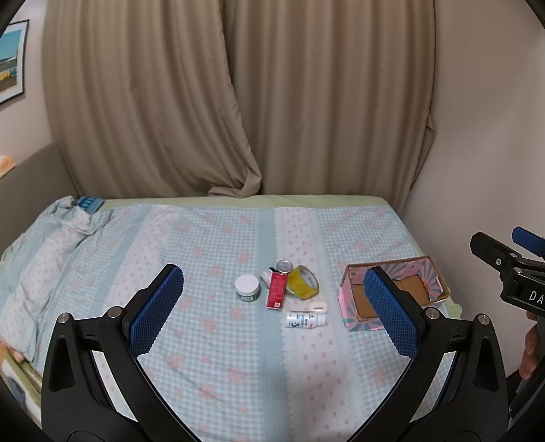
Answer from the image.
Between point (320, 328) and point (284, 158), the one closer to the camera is point (320, 328).
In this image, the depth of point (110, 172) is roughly 93 cm.
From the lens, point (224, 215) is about 89 cm away.
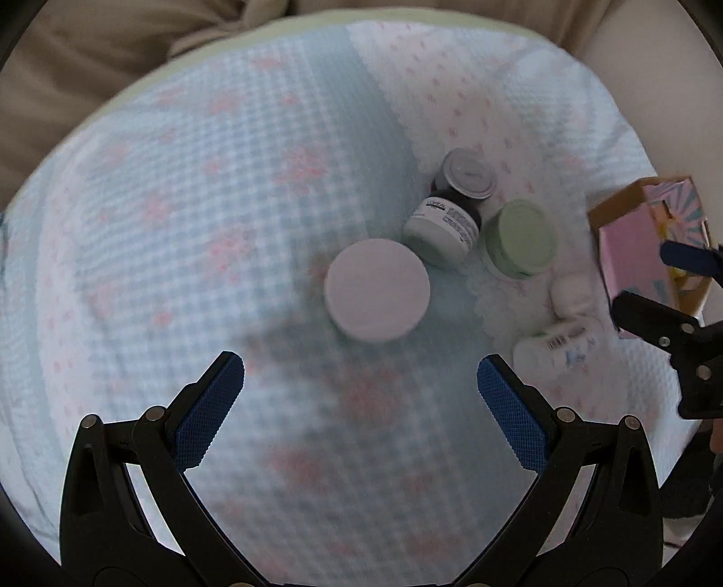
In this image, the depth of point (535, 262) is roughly 20 cm.
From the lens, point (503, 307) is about 23 cm away.
